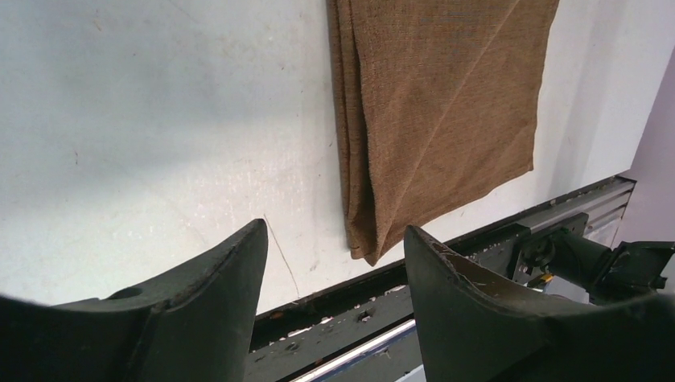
What depth would a depth sensor at the camera report for the point at (105,128)?
It's 151 mm away.
The point at (641,197) and the point at (201,55): which is further from the camera?
The point at (641,197) is further away.
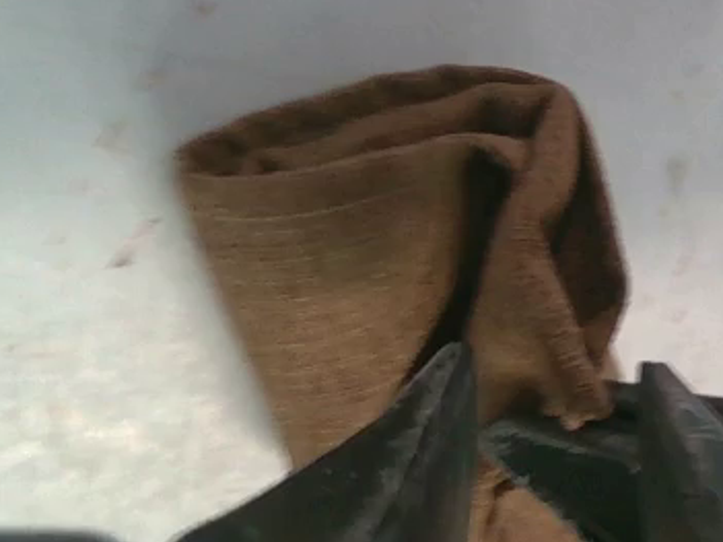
What depth would a depth sensor at the camera report for the point at (439,170)?
It's 156 mm away.
The point at (221,380) and the point at (400,153): which is further from the camera?
The point at (221,380) is further away.
